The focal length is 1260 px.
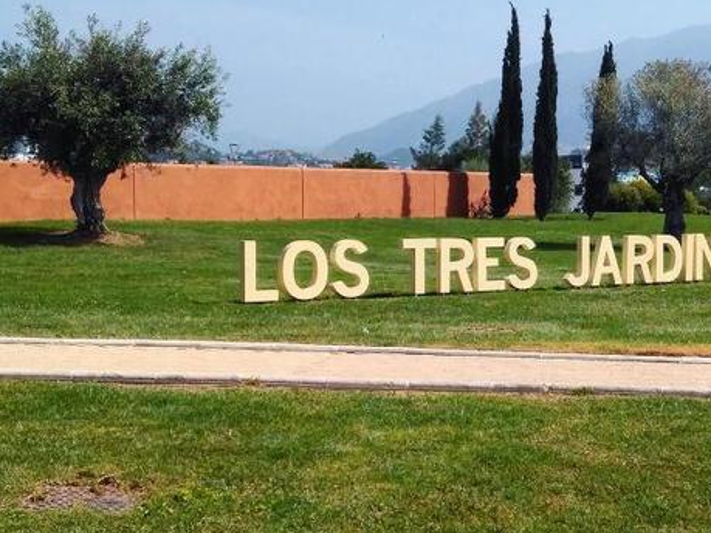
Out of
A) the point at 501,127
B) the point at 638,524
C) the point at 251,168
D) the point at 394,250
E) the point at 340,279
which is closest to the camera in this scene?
the point at 638,524

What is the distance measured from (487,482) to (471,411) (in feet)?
6.12

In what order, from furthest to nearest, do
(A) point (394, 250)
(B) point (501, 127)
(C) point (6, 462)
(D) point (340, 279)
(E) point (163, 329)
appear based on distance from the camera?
(B) point (501, 127) → (A) point (394, 250) → (D) point (340, 279) → (E) point (163, 329) → (C) point (6, 462)

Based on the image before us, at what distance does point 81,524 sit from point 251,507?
88cm

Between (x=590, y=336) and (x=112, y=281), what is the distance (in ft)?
30.8

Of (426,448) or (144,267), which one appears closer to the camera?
(426,448)

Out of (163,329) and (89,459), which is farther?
(163,329)

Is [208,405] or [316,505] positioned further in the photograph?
[208,405]

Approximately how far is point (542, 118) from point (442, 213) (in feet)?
17.5

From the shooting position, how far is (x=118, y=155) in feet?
93.1

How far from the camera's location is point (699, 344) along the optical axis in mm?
13549

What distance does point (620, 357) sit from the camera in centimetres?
1229

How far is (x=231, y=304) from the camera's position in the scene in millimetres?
17917

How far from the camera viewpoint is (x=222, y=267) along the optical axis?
978 inches

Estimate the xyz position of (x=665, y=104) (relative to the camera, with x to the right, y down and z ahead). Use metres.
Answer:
(8.67, -4.55, 34.82)

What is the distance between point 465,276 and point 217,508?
13906mm

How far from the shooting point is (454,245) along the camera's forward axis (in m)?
20.5

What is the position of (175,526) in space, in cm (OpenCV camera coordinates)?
(-92, 134, 661)

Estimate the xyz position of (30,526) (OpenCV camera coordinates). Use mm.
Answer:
(-1652, 1327, 6640)

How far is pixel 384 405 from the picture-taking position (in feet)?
30.8

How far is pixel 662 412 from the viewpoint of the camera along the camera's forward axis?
9.13 metres

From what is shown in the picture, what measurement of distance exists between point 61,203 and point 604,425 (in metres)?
28.2

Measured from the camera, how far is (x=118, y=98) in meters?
28.4
